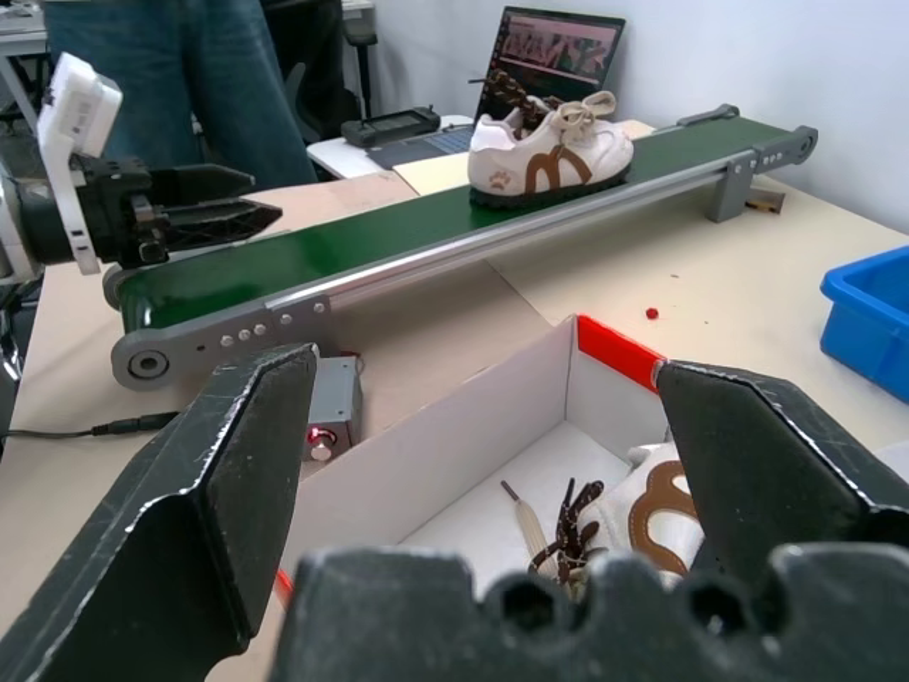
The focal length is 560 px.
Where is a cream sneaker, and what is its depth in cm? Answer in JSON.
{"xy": [578, 155], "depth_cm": 46.3}
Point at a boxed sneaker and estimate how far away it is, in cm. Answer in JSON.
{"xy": [565, 411], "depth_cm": 35.5}
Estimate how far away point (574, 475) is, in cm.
32.7
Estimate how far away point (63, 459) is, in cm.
35.1
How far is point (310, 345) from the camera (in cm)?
10.1
